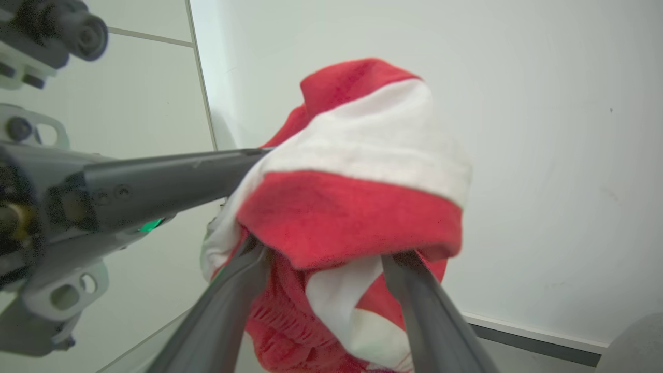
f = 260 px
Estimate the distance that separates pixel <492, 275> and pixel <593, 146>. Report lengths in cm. 35.5 centimetres.
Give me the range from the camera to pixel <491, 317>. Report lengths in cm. 66.7 centimetres.
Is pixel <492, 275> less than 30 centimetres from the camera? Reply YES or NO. NO.
